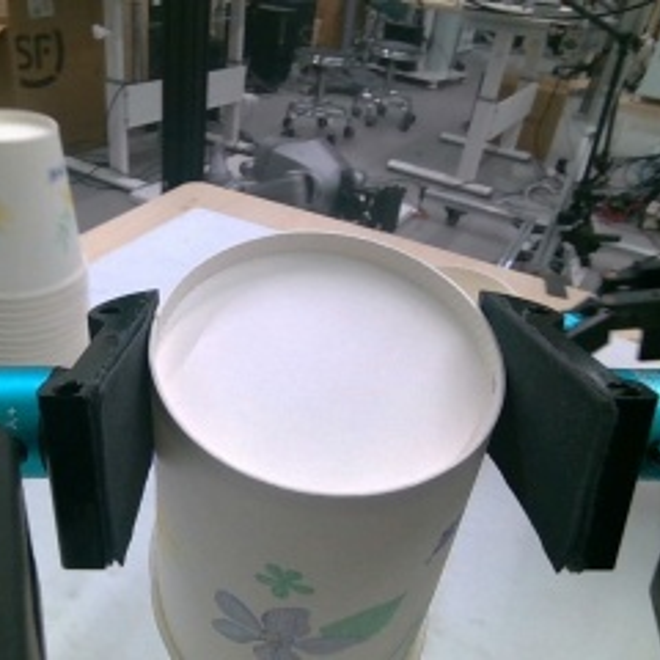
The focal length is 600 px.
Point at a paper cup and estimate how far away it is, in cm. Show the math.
Location: (320, 455)
Edge pixels: (155, 445), (485, 445)
Size in pixels = 485 - 155 = 330 px
True size ≈ 4.7 cm
Depth = focal length × true size / size in pixels = 600 × 4.7 / 330 = 8.5 cm
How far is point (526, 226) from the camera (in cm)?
214.9
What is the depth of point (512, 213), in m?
2.37
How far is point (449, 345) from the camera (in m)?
0.10
